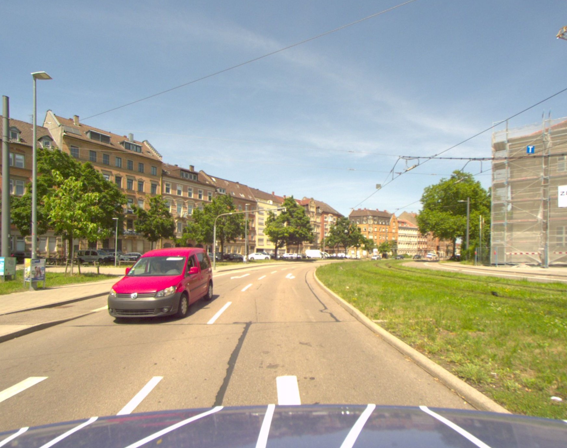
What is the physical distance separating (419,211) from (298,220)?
2263 centimetres

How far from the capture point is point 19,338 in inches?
217

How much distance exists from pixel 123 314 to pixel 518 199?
116ft

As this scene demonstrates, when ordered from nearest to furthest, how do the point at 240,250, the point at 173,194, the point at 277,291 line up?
the point at 277,291
the point at 173,194
the point at 240,250

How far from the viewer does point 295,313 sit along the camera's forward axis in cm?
804

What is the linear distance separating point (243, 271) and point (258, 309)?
19.5 metres

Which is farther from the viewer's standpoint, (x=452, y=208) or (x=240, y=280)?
(x=452, y=208)

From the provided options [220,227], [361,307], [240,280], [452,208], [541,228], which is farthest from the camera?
[452,208]

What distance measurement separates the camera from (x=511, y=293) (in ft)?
35.3

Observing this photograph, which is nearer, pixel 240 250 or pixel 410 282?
pixel 410 282

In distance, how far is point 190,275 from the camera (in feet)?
25.4

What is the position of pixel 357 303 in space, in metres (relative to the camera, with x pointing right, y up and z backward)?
(2.13, -2.31, -8.42)

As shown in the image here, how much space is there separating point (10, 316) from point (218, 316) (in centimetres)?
559

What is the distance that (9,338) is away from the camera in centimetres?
552

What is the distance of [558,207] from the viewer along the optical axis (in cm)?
2931

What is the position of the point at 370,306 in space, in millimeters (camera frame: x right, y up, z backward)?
(2497, -2408, -8466)

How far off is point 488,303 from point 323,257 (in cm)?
6141

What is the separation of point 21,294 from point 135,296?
7899mm

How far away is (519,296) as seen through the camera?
10.1 metres

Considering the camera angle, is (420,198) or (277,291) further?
(420,198)

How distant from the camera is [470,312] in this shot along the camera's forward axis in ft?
23.7

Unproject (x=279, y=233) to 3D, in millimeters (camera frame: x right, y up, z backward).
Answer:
(-854, -1960, -55625)

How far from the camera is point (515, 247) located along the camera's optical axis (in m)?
30.4
